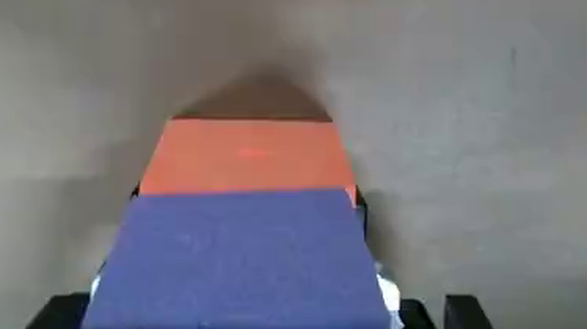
Prompt: Estimate how far from the lens the orange foam square block at x=245, y=154 is. Measure in inches.
Response: Around 7.5 inches.

Prompt: Left/right offset of the orange foam square block at x=245, y=154 with respect to the end effector? Measure in inches.
Response: Looks like 0.4 inches to the left.

Prompt: In the gripper frame, how far must I translate up or down so I'm aligned with the orange foam square block at x=245, y=154? Measure in inches.
Response: 1.2 inches up in the wrist view.

